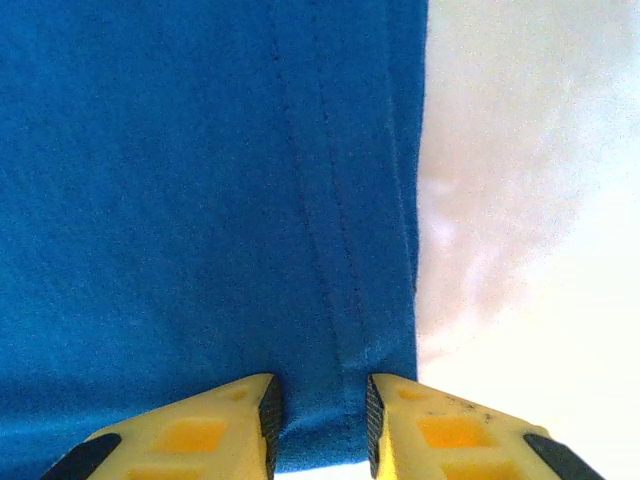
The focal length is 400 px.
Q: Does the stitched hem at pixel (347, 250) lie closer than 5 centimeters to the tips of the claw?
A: yes
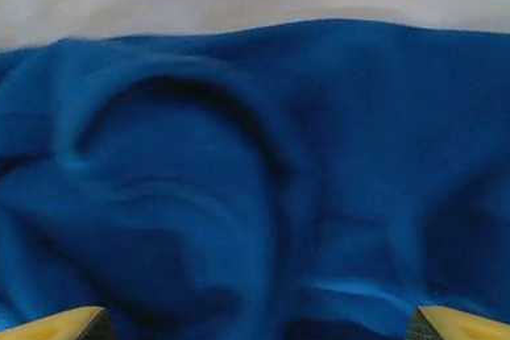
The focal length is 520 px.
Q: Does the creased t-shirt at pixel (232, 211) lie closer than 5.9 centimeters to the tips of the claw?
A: no
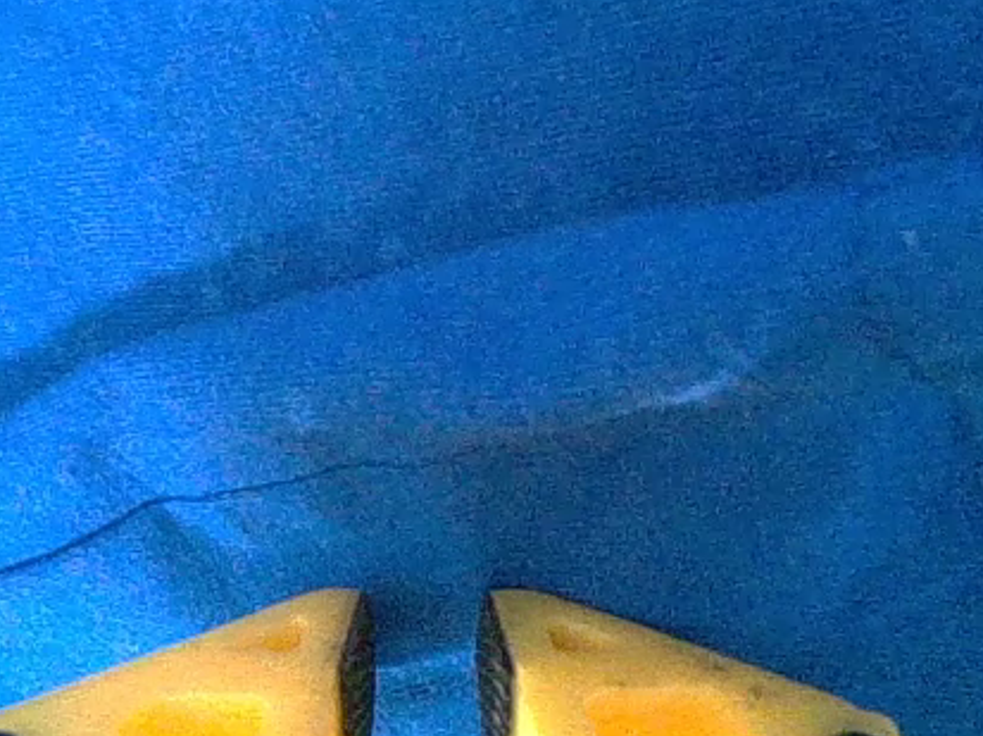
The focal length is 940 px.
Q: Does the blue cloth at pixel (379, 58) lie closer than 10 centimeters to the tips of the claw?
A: yes
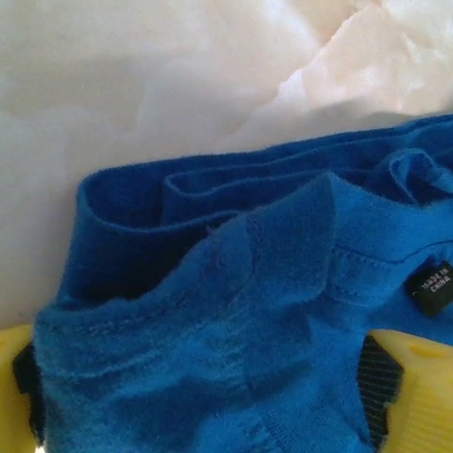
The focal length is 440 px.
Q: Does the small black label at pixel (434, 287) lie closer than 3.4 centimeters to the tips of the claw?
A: no
